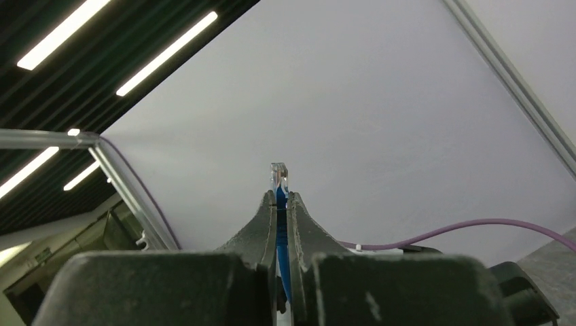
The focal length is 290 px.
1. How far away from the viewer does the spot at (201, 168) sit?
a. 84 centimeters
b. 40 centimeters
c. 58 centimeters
a
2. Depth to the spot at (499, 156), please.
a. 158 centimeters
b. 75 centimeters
b
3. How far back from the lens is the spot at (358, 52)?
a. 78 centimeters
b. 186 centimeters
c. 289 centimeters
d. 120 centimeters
a
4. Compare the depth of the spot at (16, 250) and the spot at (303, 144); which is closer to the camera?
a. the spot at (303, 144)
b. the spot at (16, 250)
a
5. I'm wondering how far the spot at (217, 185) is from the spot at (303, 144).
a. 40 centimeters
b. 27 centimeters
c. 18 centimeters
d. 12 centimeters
b
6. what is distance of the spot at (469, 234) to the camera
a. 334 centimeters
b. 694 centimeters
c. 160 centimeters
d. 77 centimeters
d
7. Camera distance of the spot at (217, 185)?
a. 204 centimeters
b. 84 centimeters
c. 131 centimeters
b
